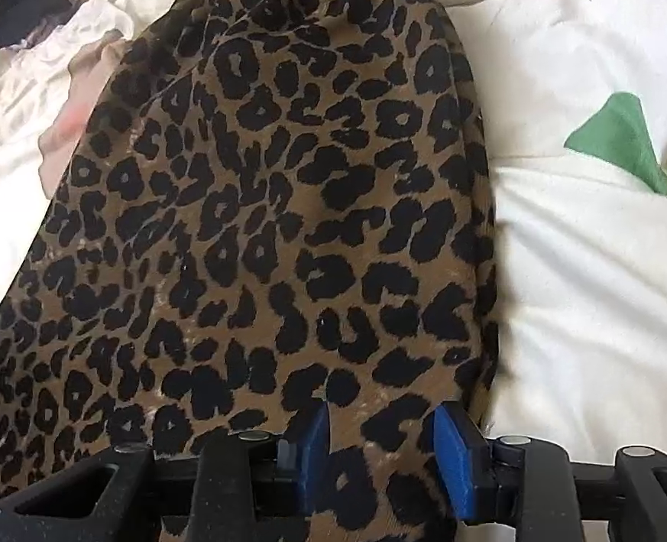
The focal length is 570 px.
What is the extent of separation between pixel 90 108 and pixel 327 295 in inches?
12.33

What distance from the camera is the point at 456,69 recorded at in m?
0.25

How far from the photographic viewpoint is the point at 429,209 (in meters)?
0.22

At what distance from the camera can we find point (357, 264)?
0.23 meters

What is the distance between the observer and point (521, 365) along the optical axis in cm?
19.3

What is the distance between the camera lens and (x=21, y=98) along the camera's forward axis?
0.52 metres

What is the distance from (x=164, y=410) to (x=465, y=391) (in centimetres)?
14.3

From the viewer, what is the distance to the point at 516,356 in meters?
0.20

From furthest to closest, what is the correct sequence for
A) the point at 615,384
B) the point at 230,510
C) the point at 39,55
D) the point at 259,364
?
1. the point at 39,55
2. the point at 259,364
3. the point at 615,384
4. the point at 230,510

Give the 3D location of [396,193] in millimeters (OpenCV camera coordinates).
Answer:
(27, -33, 240)

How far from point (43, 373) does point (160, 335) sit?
0.335 ft

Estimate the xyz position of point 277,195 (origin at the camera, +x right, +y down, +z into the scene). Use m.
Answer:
(-0.026, -0.035, 0.264)

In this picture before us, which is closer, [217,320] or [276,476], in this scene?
[276,476]

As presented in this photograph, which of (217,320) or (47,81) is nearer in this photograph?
(217,320)

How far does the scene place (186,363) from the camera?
0.26 m

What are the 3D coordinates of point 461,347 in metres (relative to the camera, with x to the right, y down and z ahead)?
(0.044, 0.026, 0.193)

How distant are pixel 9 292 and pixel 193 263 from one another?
171mm

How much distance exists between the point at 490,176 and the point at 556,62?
76 millimetres

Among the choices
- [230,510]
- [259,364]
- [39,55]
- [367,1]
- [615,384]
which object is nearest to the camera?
[230,510]

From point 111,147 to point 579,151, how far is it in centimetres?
27.9

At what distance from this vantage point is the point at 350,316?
22.7 centimetres

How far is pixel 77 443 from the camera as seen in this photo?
0.27 metres

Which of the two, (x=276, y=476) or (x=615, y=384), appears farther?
(x=615, y=384)
